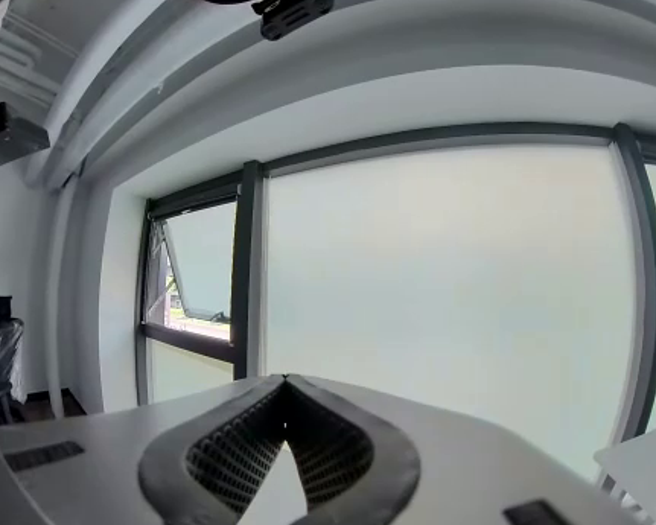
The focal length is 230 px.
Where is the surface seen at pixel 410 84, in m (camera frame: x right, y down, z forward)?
(0.252, -0.499, 0.561)

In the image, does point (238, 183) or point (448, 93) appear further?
point (238, 183)

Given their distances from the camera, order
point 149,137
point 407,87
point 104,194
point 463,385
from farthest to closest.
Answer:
point 104,194
point 149,137
point 463,385
point 407,87

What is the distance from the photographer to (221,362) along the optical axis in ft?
3.211

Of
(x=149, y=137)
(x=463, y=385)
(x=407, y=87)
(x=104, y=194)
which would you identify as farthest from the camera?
(x=104, y=194)

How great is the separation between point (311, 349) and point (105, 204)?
1.468m

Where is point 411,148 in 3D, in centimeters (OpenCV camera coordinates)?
(32.5, -42.4, 81.8)

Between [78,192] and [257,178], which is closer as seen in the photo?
[257,178]

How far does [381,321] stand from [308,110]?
75.5 cm

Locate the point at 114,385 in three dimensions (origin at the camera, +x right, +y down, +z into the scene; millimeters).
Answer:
(-1243, 769, 936)

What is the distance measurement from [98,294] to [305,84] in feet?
4.867

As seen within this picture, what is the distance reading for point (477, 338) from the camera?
724mm

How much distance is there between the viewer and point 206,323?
1.295 m

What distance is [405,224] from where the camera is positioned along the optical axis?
83.1 centimetres

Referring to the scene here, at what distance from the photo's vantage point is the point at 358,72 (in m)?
0.566

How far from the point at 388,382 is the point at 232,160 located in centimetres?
110.8

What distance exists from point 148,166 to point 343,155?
0.917 meters

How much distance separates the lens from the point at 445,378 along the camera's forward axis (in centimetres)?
73.8

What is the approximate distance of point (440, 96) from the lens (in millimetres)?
602

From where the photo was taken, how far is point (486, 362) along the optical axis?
27.74 inches

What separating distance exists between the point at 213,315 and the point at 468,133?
1.522 m

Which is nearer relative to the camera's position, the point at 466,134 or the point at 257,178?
the point at 466,134

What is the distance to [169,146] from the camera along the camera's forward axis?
0.811 meters
